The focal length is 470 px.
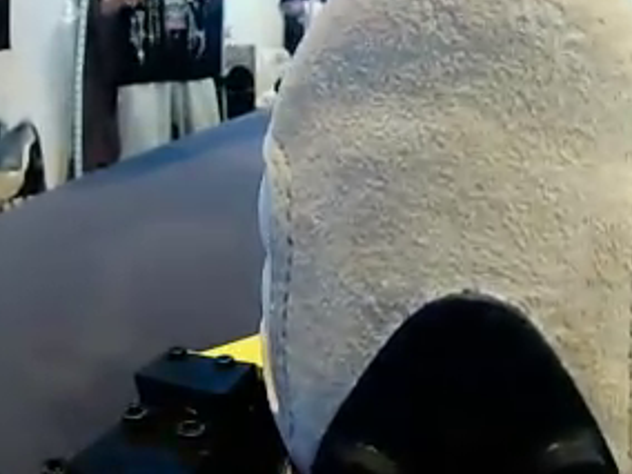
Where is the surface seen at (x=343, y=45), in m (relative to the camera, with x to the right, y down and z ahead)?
(0.003, -0.028, 0.067)

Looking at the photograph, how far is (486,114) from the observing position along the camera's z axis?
58mm

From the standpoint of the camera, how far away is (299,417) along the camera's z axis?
7.2 cm

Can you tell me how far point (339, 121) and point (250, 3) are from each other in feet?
13.218

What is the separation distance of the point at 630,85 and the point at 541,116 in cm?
1.6

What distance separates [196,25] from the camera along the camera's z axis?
1773 mm

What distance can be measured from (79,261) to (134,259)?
1.46 inches

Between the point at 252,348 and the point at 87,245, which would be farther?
the point at 87,245

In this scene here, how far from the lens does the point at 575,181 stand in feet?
0.183

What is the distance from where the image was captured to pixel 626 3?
5.4cm

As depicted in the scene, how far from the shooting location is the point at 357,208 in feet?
0.217

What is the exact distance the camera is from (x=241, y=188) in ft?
1.172

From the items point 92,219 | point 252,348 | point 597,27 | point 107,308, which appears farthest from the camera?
point 92,219

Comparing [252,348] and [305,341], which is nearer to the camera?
[305,341]

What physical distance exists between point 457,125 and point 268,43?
172.51 inches

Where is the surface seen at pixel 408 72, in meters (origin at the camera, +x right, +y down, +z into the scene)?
(0.012, -0.023, 0.062)

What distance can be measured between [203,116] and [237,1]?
194.3 centimetres

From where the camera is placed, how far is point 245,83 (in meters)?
3.583

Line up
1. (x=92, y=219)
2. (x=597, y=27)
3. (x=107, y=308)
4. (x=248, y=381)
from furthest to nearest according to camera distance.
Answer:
(x=92, y=219) > (x=107, y=308) > (x=248, y=381) > (x=597, y=27)

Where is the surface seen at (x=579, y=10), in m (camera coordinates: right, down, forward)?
(0.036, -0.033, 0.053)

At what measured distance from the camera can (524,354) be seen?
5.4 cm

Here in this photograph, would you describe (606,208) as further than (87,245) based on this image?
No

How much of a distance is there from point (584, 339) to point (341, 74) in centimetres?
5.2
